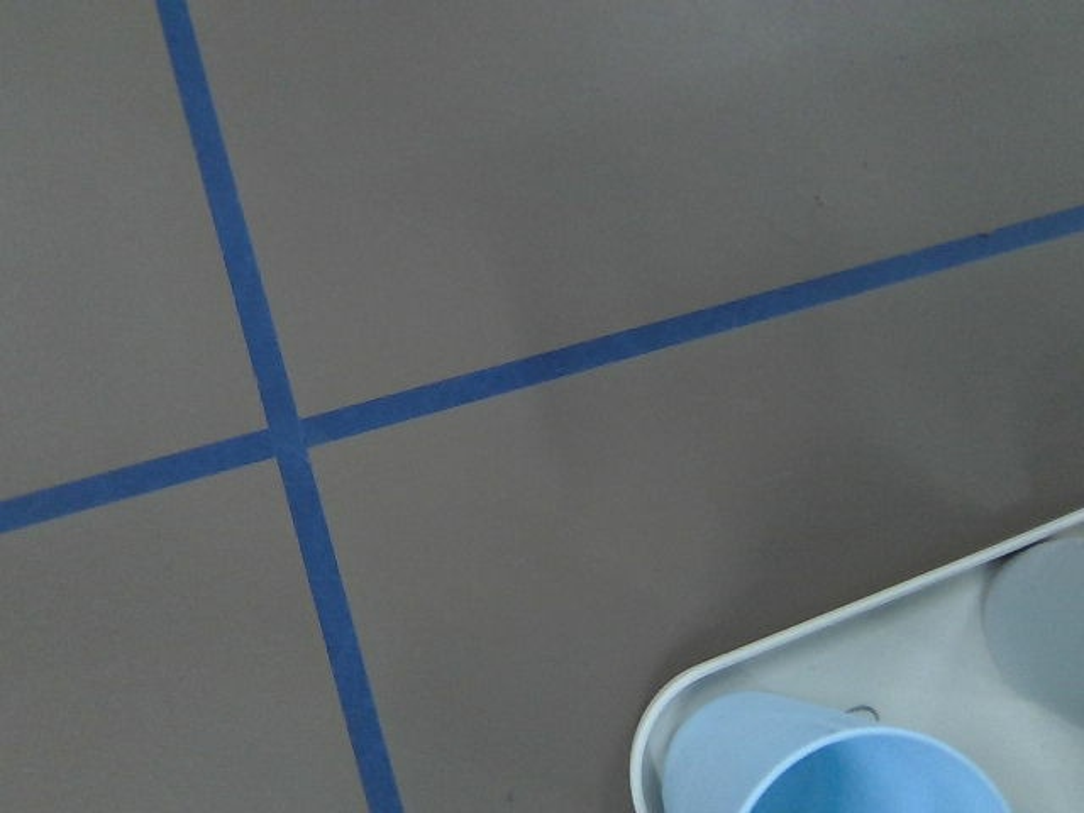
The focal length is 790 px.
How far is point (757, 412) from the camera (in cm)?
27.9
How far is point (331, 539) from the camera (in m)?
0.255
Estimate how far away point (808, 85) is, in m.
0.297
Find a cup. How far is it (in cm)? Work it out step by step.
Location: (757, 752)
Edges: (668, 752), (957, 752)
Size in the image = 957 - 668 = 289 px
Physical size ≈ 8.4 cm
Depth = focal length × physical size / size in the image = 790 × 8.4 / 289 = 23.0 cm
